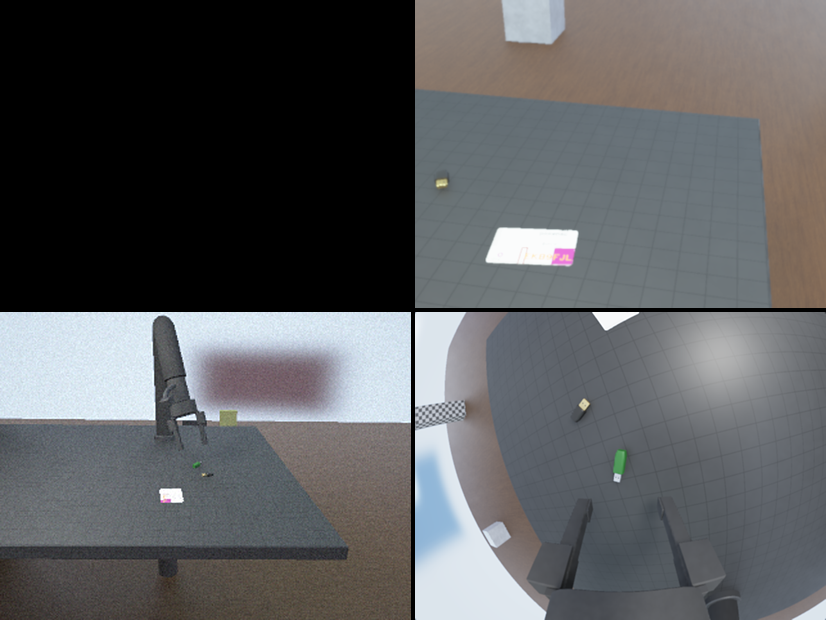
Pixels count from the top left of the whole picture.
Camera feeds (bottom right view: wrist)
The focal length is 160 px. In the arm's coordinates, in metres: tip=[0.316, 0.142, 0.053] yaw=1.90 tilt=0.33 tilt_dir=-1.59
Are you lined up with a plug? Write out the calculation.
Plug: pixel (619, 464)
Spot straight below the gripper: (636, 484)
Error right in the picture ≈ -0.019 m
Error up in the picture ≈ 0.030 m
Picture right, in the arm's axes = (cos(yaw), sin(yaw)) = (cos(1.90), sin(1.90)) = (-0.323, 0.946)
Picture up, in the arm's axes = (-sin(yaw), cos(yaw)) = (-0.946, -0.323)
Move = error right · picture right + error up · picture up = -0.019 · (-0.323, 0.946) + 0.030 · (-0.946, -0.323) = (-0.022, -0.028) m
New position = tip + move = (0.316, 0.142) + (-0.022, -0.028) = (0.294, 0.114) m
Length of the move = √((-0.022)² + (-0.028)²) = 0.036 m
Lined up (within 0.02 m)? 0.036 ≥ 0.02, so no
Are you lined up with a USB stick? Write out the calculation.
USB stick: pixel (580, 411)
Spot straight below the gripper: (636, 484)
Error right in the picture ≈ -0.074 m
Error up in the picture ≈ 0.100 m
Picture right, in the arm's axes = (cos(yaw), sin(yaw)) = (cos(1.90), sin(1.90)) = (-0.323, 0.946)
Picture up, in the arm's axes = (-sin(yaw), cos(yaw)) = (-0.946, -0.323)
Move = error right · picture right + error up · picture up = -0.074 · (-0.323, 0.946) + 0.100 · (-0.946, -0.323) = (-0.071, -0.102) m
New position = tip + move = (0.316, 0.142) + (-0.071, -0.102) = (0.245, 0.040) m
Length of the move = √((-0.071)² + (-0.102)²) = 0.124 m
Lined up (within 0.02 m)? 0.124 ≥ 0.02, so no
